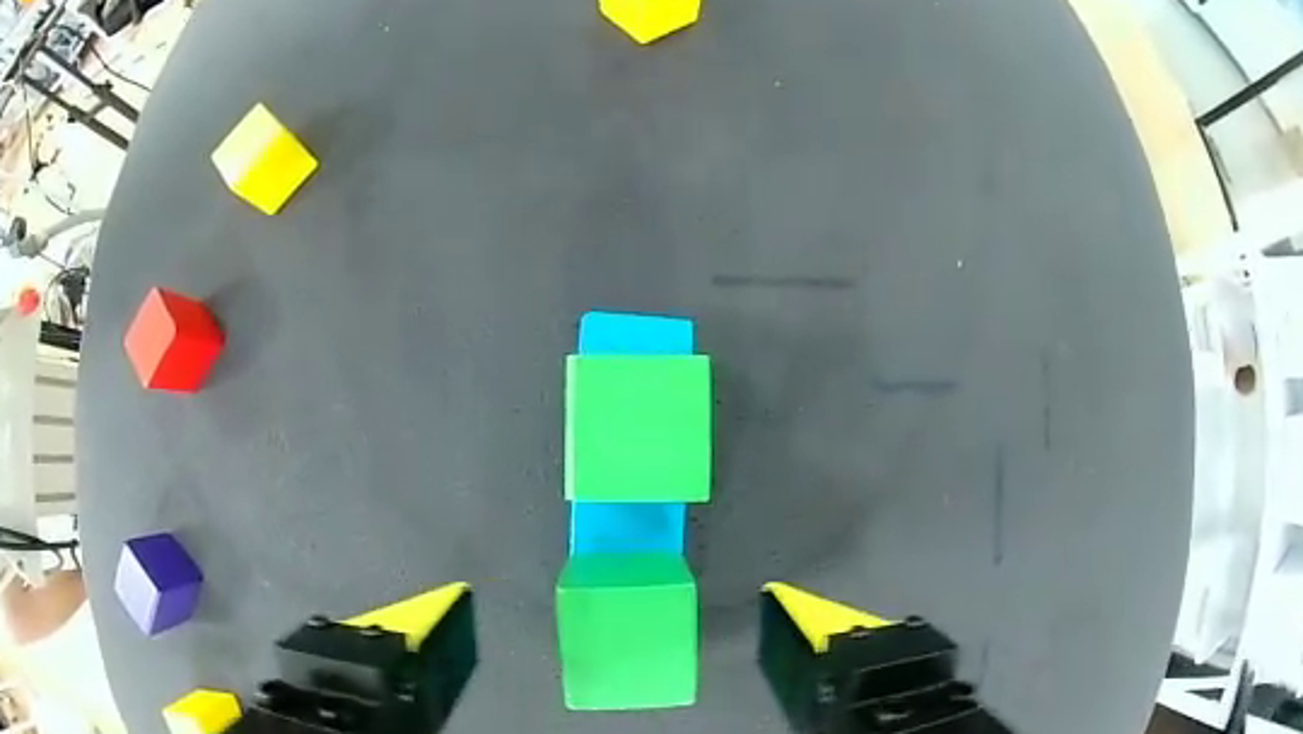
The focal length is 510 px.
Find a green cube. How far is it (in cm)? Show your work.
Pixel: (638, 409)
Edges: (565, 428), (710, 428)
Apparent size = 710 − 565 = 145 px
True size ≈ 2.9 cm
Depth = focal length × true size / apparent size = 510 × 2.9 / 145 = 10.2 cm
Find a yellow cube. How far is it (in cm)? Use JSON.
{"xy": [264, 162], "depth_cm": 13.9}
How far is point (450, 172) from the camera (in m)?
0.164
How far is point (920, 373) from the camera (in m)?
0.164
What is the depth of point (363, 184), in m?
0.163
